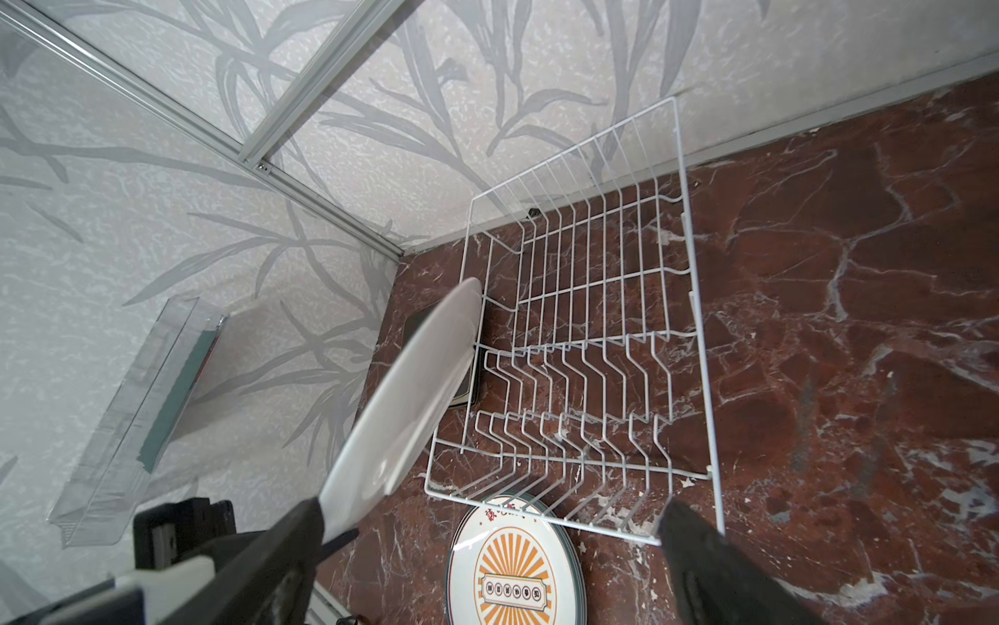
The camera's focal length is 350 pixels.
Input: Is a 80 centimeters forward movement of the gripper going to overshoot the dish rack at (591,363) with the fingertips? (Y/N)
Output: Y
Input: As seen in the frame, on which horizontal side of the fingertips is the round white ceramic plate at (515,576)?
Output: Right
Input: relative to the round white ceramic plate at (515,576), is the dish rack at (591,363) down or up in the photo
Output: Up
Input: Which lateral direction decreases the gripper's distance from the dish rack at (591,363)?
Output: Right
